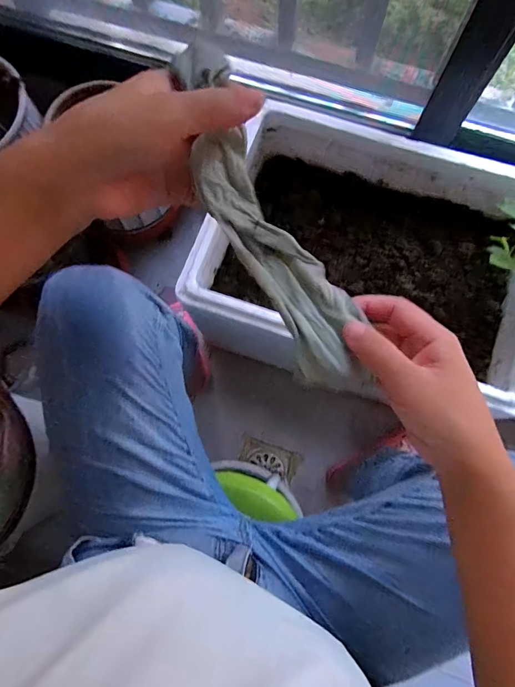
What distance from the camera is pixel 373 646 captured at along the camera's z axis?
40.3cm

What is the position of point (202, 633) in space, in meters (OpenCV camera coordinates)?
(-0.027, 0.144, 0.192)

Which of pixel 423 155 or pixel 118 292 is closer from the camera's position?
pixel 118 292

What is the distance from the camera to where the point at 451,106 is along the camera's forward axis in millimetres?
573

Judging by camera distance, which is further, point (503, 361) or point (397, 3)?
point (397, 3)

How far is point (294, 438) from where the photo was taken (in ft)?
2.59

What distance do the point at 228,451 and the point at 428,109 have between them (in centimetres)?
68.3

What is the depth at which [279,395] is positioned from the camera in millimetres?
805

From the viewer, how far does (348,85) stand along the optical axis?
2.450ft

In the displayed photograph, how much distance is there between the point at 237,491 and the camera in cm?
61.8

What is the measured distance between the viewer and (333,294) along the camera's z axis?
0.26 metres

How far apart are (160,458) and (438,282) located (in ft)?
1.59

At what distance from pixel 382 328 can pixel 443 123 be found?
50.8cm

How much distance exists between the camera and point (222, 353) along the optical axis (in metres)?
0.80

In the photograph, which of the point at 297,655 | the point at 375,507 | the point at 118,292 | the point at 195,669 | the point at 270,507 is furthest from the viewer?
the point at 270,507

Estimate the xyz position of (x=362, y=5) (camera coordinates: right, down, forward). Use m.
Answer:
(0.174, -0.560, 0.644)

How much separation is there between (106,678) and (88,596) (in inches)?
1.51

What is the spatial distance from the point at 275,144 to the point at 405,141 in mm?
204

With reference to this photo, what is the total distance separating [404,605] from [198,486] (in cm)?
24.5

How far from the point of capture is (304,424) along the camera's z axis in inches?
31.17

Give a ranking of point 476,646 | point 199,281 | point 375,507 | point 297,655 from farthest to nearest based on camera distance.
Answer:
point 199,281, point 375,507, point 476,646, point 297,655

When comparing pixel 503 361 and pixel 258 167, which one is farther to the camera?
pixel 258 167

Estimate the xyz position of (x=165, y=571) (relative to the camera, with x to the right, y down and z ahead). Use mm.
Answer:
(-52, 128, 218)
